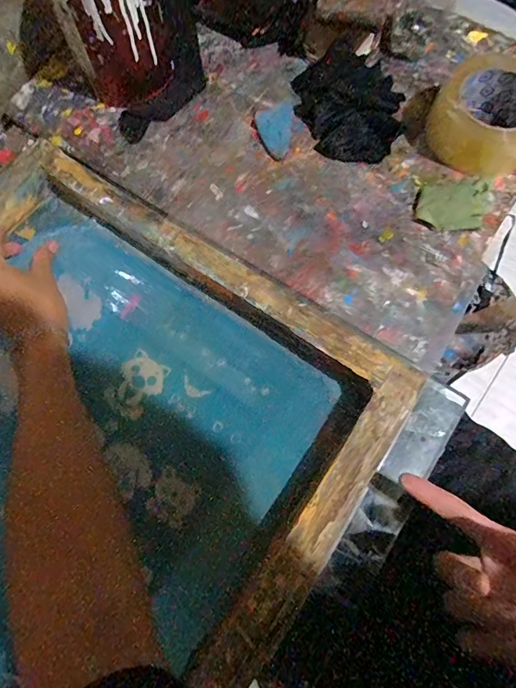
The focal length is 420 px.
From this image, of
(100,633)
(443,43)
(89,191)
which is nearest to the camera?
(100,633)

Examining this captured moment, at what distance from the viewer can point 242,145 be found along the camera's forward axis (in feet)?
1.53

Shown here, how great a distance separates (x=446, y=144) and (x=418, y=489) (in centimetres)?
35.0

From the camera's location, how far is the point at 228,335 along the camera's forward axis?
407mm

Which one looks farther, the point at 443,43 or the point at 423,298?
the point at 443,43

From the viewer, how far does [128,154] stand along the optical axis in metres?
0.46

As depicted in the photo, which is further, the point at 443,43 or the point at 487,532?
the point at 443,43

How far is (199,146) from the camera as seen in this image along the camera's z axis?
1.535 feet

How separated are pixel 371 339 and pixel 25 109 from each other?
1.554ft

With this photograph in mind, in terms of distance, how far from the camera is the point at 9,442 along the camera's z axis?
1.219 feet

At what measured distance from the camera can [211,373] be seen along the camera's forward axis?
39.8 centimetres

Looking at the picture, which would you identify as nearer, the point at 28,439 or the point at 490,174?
the point at 28,439

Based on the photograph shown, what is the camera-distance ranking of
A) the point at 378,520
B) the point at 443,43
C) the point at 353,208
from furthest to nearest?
1. the point at 443,43
2. the point at 353,208
3. the point at 378,520

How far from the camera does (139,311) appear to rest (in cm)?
40.9

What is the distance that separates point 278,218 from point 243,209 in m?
0.04

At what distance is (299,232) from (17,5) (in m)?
0.40

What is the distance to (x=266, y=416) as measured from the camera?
0.39 meters

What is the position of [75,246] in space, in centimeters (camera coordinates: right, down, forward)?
(-19.3, -10.3, 42.9)

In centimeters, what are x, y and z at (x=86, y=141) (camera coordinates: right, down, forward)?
(-19.6, -23.2, 46.4)

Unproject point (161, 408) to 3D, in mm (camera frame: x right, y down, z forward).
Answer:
(-90, 60, 386)

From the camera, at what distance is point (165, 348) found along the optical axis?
402 mm

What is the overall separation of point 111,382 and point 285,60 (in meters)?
0.43

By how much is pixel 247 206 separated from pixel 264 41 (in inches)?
9.14
